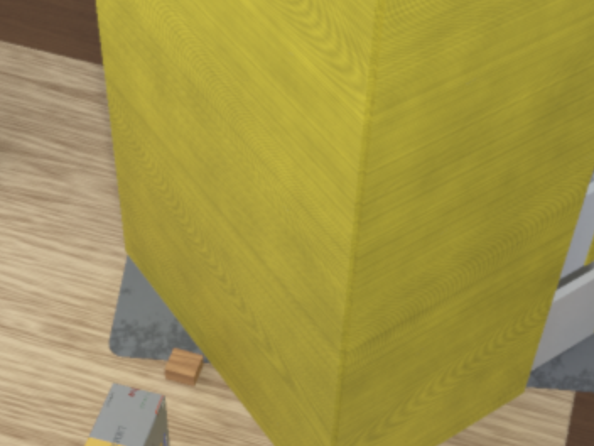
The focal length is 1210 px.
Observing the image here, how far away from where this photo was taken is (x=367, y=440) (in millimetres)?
932

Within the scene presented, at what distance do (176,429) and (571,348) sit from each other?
0.36 meters

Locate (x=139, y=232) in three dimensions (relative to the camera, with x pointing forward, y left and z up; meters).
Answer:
(1.096, 0.142, -0.008)

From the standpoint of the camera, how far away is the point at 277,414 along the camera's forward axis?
982 millimetres

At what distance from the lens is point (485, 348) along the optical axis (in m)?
0.95

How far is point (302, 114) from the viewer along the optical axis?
2.352ft

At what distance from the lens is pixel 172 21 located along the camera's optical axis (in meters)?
0.83

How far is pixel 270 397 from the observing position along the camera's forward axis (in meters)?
0.98

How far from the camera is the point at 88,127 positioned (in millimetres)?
1272

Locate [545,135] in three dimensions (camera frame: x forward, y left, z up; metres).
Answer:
(0.781, -0.161, 0.056)

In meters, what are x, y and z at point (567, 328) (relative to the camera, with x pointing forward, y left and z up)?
(1.059, -0.238, -0.093)

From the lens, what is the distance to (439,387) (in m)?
0.95

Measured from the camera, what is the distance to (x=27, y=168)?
123.1 cm
